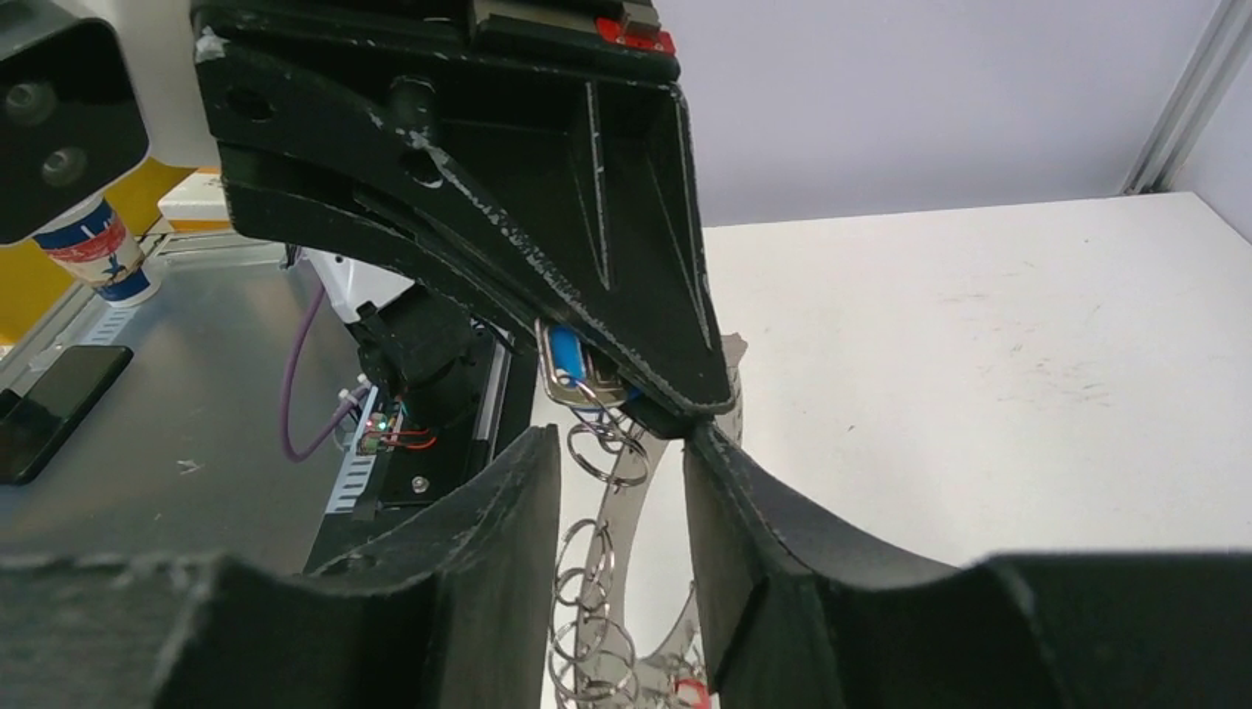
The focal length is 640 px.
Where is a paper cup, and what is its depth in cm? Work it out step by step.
Pixel: (89, 242)
Edges: (77, 278), (131, 235)
Size in pixels = √((131 - 77)² + (278 - 235)²) = 69 px
True size ≈ 7.3 cm
Distance = focal length × true size / size in pixels = 640 × 7.3 / 69 = 67.7 cm
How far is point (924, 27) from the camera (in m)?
0.627
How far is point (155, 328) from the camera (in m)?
0.719
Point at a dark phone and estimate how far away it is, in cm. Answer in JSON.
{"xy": [45, 414], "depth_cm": 62.6}
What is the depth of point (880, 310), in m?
0.617
